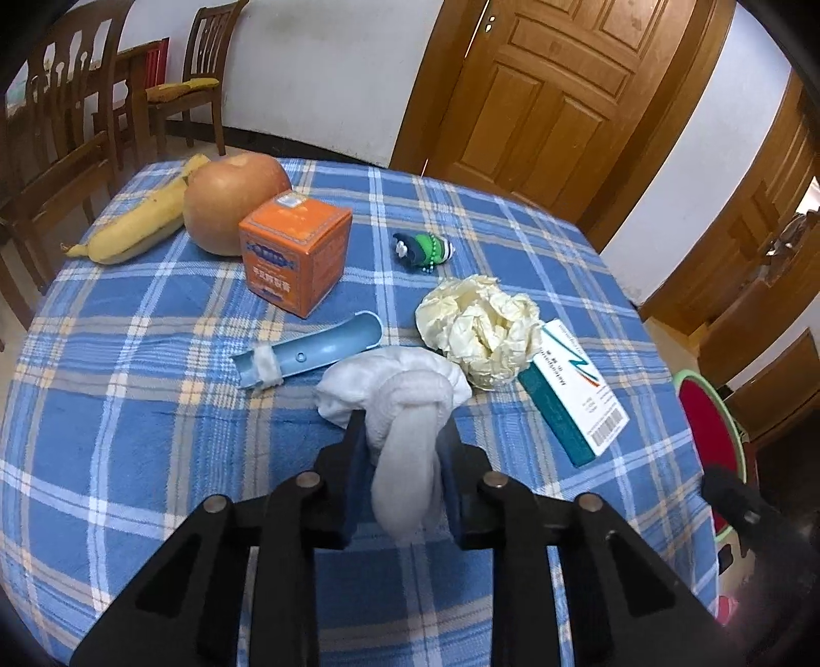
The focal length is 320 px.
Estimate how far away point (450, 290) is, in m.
0.17
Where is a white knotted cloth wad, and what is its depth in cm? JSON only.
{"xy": [395, 380], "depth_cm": 11.7}
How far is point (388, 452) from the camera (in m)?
0.10
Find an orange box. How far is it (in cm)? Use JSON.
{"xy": [295, 254], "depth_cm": 13.4}
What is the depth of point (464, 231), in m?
0.27
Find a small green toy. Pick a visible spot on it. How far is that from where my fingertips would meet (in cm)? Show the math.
Where the fingertips would meet: at (405, 422), depth ~ 13.1 cm
Small green toy: at (423, 249), depth ~ 21.1 cm
Ahead = object depth - fingertip depth = 21.1 - 13.1 = 8.0 cm
Right of the fingertips ~ 1.2 cm
Down from the fingertips ~ -9.7 cm
Straight-line distance = sqrt(ahead**2 + right**2 + down**2) = sqrt(8.0**2 + 1.2**2 + (-9.7)**2) = 12.6 cm
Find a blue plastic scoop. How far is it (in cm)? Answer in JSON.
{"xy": [313, 354], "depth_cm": 15.6}
